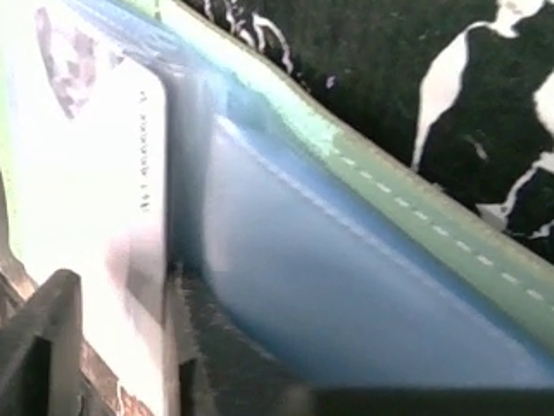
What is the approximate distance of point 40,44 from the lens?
0.468ft

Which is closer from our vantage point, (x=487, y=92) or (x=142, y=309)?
(x=487, y=92)

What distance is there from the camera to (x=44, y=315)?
4.42 inches

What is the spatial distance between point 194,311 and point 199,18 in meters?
0.046

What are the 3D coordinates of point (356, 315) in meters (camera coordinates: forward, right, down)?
(0.107, 0.010, 0.015)

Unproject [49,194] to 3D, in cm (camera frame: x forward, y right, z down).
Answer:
(16.3, -5.1, -0.3)

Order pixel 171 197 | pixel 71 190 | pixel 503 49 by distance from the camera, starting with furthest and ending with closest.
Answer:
pixel 71 190 > pixel 171 197 > pixel 503 49

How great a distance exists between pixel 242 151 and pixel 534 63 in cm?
4.3

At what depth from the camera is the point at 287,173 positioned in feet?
0.350

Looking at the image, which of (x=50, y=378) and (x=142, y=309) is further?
(x=142, y=309)

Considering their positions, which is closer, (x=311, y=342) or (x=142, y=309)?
(x=311, y=342)

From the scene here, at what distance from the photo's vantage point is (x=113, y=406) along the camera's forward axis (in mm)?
225

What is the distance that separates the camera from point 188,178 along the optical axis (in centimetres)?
12.5

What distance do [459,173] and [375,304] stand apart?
0.021 meters

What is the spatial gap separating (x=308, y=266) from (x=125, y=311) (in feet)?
0.192

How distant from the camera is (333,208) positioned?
0.337 ft

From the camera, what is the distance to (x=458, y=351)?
0.096 metres

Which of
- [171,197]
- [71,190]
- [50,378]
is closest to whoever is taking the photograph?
[50,378]

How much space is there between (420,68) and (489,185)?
0.016 metres

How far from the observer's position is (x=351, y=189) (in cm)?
10.3

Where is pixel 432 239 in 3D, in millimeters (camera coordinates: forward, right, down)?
(95, 18, 4)

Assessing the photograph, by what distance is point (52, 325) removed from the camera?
113mm

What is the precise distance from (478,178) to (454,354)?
22 mm
